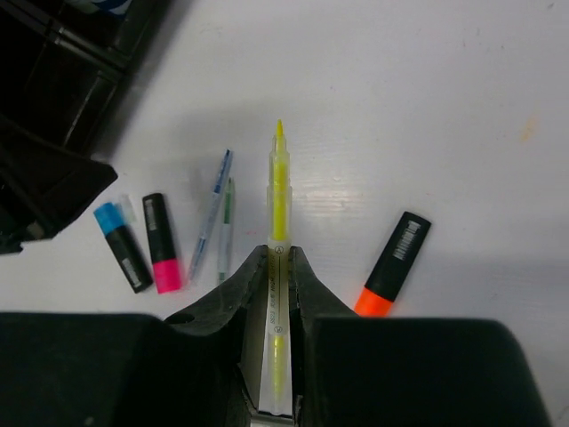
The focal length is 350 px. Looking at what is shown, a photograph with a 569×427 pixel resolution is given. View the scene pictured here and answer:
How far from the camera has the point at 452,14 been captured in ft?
0.946

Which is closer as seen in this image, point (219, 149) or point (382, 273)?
point (382, 273)

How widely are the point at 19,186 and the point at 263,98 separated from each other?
0.705 feet

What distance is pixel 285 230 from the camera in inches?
5.37

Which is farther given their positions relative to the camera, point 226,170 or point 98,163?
point 226,170

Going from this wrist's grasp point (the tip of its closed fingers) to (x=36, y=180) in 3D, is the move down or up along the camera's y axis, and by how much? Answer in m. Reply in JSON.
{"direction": "up", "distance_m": 0.039}

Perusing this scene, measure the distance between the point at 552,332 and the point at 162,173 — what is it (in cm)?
38.0

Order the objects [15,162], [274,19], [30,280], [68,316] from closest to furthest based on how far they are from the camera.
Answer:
[68,316], [15,162], [274,19], [30,280]

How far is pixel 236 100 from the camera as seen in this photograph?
0.350 metres

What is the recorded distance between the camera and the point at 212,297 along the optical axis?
0.090 m

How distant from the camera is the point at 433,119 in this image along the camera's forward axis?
29.1cm

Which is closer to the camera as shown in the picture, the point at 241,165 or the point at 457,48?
the point at 457,48

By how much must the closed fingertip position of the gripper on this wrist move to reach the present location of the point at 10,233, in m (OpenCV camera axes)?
(-0.154, -0.006, 0.046)

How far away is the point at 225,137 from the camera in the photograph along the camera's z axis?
353 millimetres

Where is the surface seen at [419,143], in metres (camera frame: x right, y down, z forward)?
(0.107, -0.057, 0.294)

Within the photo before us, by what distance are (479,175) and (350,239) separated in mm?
117

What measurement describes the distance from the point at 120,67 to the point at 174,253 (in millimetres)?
197

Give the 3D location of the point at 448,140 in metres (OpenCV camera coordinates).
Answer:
(0.129, -0.058, 0.287)

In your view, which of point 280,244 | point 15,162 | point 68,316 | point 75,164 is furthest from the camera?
point 75,164

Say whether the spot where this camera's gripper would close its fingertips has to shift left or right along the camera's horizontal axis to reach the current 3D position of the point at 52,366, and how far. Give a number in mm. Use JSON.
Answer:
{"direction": "left", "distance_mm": 16}

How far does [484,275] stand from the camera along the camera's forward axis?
0.276 meters

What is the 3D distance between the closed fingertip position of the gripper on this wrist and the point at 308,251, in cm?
17.5

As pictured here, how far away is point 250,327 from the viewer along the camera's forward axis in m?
0.072

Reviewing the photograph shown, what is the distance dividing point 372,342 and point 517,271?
11.49 inches

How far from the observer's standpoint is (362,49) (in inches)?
12.26

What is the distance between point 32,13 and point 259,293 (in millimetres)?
401

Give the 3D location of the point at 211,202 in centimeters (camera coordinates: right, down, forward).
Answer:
(-8.3, -0.9, 35.5)
